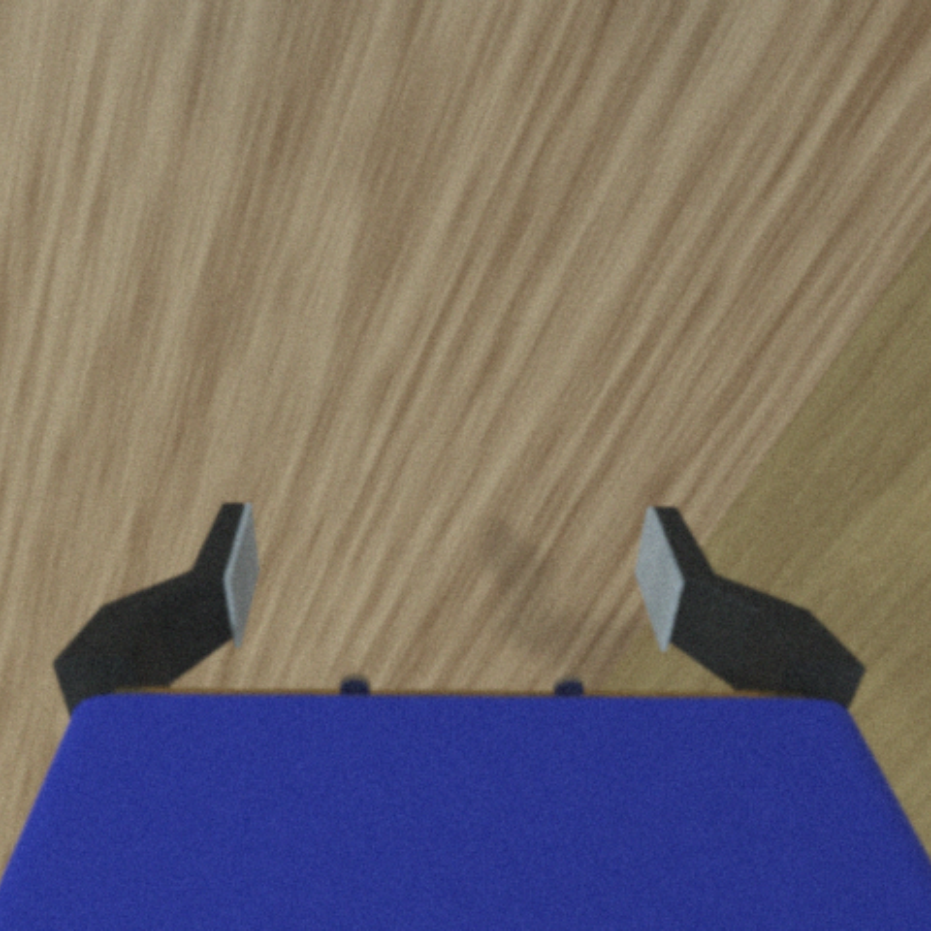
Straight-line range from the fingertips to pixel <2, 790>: 30.2 cm.
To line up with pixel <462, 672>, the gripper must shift right.
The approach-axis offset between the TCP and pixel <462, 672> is 9.5 cm.
